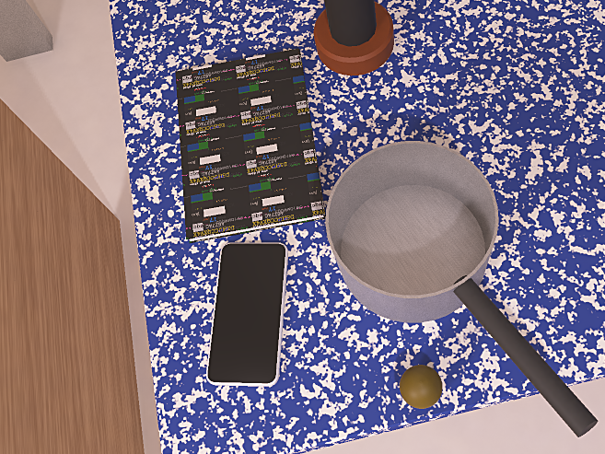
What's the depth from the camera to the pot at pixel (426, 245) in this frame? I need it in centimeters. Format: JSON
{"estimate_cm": 77.6}
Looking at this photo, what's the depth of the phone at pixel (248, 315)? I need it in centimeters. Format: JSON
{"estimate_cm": 77.2}
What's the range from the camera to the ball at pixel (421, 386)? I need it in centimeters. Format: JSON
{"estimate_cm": 67.9}
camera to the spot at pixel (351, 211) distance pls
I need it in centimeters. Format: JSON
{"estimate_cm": 79.3}
